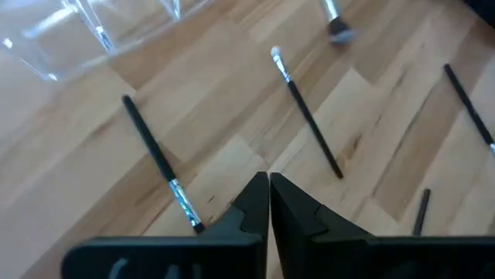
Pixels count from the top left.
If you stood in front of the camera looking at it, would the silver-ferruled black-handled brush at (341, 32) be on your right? no
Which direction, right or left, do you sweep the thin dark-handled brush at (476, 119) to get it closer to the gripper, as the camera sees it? left
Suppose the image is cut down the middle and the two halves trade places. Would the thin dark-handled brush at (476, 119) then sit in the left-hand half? yes
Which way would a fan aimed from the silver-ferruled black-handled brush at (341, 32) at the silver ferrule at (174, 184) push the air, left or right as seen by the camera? left
